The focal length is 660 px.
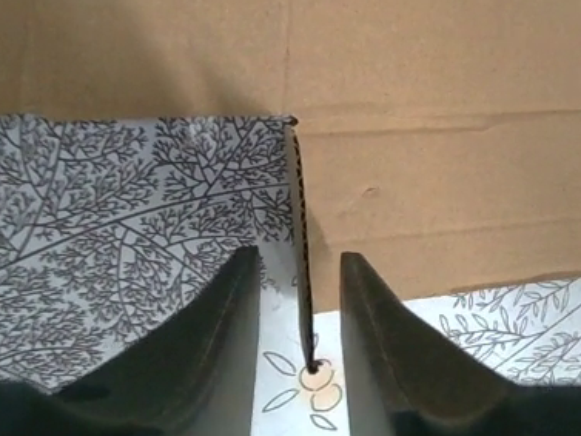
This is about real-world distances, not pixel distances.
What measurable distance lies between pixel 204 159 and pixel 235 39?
0.091 ft

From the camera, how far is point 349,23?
151 mm

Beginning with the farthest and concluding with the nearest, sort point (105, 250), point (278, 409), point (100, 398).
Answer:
1. point (278, 409)
2. point (105, 250)
3. point (100, 398)

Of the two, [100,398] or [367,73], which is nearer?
[100,398]

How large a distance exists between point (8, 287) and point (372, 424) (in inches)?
3.98

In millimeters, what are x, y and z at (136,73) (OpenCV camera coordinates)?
(-33, -31, 141)

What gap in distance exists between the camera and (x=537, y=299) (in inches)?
7.64

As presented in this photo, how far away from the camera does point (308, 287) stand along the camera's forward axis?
0.547 ft

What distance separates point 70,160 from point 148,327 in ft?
0.14

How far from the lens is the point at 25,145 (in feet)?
0.45

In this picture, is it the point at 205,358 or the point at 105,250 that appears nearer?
the point at 205,358

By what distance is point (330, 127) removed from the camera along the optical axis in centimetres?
15.7

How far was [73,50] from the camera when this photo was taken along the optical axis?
136 mm

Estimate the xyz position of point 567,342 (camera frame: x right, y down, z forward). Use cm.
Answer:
(8.5, 3.8, 20.3)

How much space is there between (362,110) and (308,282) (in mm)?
45

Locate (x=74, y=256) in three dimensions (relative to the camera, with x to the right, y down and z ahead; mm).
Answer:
(-47, 8, 148)

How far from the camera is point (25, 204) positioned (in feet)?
0.47

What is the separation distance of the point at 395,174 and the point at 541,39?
53mm

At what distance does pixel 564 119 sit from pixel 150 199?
0.11 m

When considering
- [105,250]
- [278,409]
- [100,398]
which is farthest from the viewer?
[278,409]

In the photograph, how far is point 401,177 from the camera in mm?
167

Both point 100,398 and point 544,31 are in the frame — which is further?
point 544,31

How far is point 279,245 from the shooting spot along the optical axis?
0.16 metres
